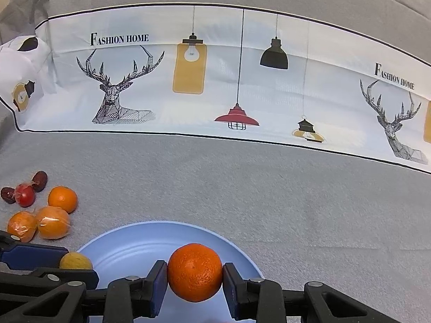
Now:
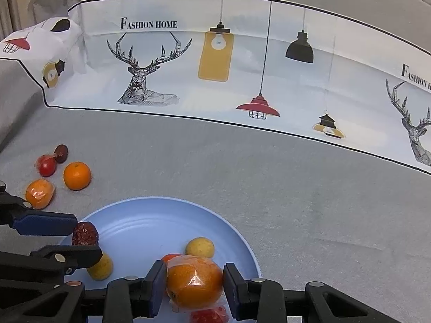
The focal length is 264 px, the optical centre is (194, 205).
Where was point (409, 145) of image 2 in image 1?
[387, 141]
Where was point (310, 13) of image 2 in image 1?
[283, 19]
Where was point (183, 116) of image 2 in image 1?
[161, 132]
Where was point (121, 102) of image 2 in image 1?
[95, 122]
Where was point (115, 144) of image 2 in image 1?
[95, 167]
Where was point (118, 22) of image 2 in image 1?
[87, 38]
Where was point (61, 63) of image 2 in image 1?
[31, 84]
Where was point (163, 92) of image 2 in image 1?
[138, 109]
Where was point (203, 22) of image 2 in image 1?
[175, 34]
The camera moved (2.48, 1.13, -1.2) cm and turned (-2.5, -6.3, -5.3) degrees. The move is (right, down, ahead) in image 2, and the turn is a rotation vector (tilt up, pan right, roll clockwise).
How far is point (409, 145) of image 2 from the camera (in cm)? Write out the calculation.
Match in image 1: (387, 141)
Lens distortion: too large to triangulate
Depth by eye: about 40.9 cm
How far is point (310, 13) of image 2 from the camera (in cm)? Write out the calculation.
Match in image 1: (283, 19)
Lens distortion: too large to triangulate
Depth by eye: about 38.2 cm
